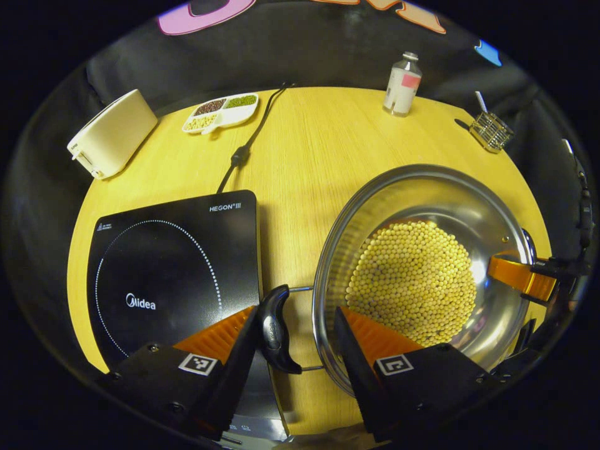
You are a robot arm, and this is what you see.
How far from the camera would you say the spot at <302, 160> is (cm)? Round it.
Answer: Close to 29 centimeters.
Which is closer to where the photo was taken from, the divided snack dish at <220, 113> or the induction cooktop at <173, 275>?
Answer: The closer one is the induction cooktop.
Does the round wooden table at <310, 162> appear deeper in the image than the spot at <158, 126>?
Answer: no
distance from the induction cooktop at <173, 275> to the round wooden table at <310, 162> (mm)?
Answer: It's about 245 millimeters.
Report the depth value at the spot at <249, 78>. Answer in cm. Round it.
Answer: Around 35 centimeters.
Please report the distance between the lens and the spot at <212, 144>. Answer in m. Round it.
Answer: Estimated at 0.31 meters.
